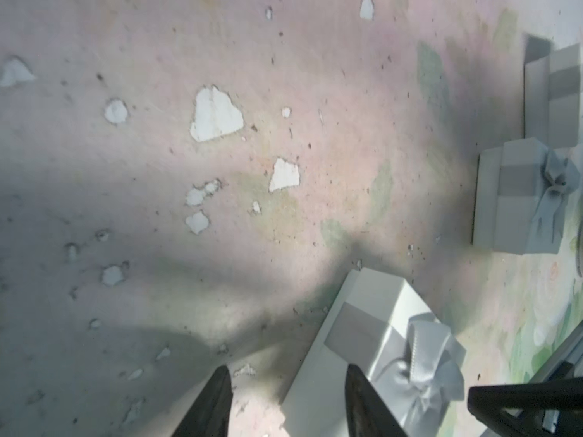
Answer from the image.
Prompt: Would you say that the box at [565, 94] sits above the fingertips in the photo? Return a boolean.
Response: True.

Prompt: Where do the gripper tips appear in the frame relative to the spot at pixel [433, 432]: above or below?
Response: The gripper tips appear above the spot at pixel [433, 432] in the frame.

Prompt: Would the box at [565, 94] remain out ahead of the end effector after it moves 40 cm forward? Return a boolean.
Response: False

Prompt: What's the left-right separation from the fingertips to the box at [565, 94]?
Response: Probably 229 mm to the right.

